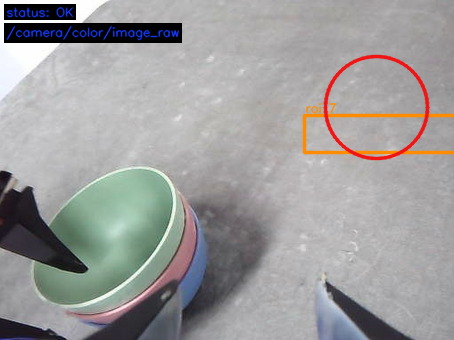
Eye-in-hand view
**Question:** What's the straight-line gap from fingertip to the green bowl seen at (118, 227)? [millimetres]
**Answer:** 341

